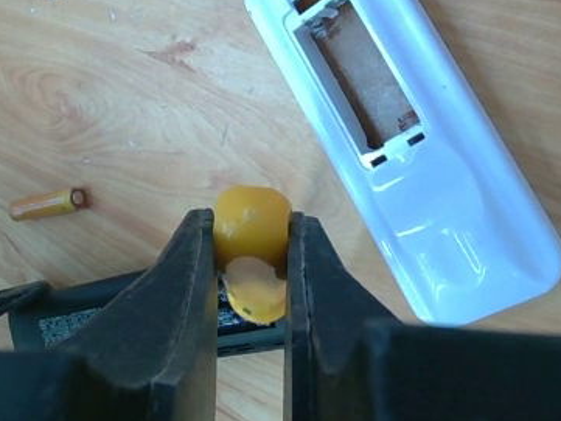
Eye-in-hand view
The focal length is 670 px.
Of the surface at <182, 72> and the surface at <50, 215>, the lower depth value goes to the surface at <182, 72>.
Of the surface at <330, 162> and the surface at <434, 157>, the lower depth value goes to the surface at <434, 157>.
Of the surface at <508, 149> and the surface at <145, 41>, the lower depth value goes to the surface at <508, 149>.
From where the picture was taken, the surface at <246, 418> is about 27.4 centimeters away.
